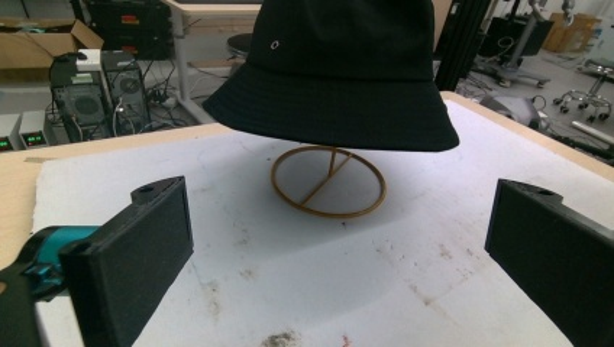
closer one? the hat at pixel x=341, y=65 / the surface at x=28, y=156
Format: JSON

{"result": "hat at pixel x=341, y=65"}

